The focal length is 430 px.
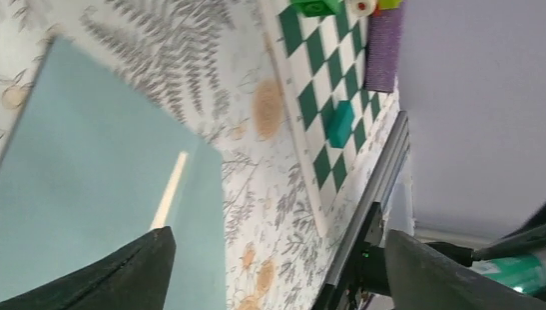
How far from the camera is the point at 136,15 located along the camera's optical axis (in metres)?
0.227

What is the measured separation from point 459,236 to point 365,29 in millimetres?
546

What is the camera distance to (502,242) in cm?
18.1

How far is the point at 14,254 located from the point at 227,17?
0.634 feet

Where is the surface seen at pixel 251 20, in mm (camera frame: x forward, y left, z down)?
(319, 16, -97)

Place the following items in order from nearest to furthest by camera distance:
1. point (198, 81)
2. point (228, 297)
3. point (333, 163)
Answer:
point (198, 81) < point (228, 297) < point (333, 163)

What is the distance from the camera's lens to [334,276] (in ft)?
1.673

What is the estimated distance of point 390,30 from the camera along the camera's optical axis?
52.4 cm

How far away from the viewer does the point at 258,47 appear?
0.330 meters

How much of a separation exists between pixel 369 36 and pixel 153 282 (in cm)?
48.4

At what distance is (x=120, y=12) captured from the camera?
21.8 cm

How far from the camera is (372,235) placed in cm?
61.2

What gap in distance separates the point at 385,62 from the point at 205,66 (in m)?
0.317

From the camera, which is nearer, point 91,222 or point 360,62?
point 91,222

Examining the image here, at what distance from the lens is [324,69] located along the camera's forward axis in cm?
43.6

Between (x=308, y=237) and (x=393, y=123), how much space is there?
333 millimetres

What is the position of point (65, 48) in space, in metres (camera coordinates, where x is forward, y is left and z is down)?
(0.194, 0.091, -0.046)

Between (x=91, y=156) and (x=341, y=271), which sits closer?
(x=91, y=156)

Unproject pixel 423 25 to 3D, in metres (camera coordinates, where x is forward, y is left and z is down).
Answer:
(0.661, -0.230, -0.196)

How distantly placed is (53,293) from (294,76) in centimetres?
31.8

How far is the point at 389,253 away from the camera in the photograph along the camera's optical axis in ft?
0.459

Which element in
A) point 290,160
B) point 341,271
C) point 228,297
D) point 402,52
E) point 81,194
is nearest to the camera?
point 81,194

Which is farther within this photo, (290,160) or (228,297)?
(290,160)
